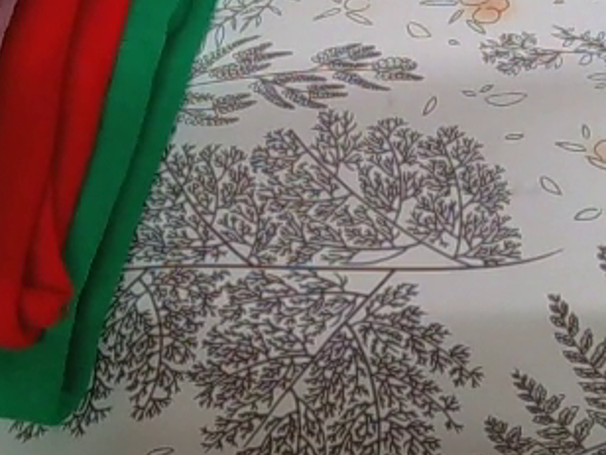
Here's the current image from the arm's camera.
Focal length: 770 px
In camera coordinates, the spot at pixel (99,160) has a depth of 19 cm.
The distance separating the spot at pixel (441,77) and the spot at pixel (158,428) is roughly 12 cm.
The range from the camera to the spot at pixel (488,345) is 17 cm.
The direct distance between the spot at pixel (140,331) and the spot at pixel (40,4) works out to 8 cm.
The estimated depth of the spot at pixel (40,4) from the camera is 18 cm.
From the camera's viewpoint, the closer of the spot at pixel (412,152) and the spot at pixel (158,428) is the spot at pixel (158,428).
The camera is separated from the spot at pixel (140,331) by 19 cm.
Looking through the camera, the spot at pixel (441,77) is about 22 cm away.
